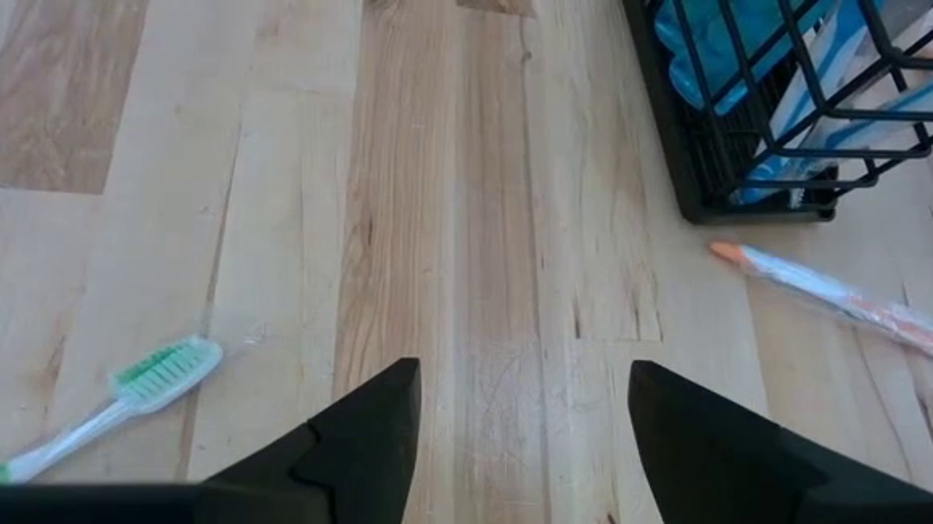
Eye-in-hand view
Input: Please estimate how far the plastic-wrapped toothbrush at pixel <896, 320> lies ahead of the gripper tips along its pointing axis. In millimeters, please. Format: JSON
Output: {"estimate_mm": 123}
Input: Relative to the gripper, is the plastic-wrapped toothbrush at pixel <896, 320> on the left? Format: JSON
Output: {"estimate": false}
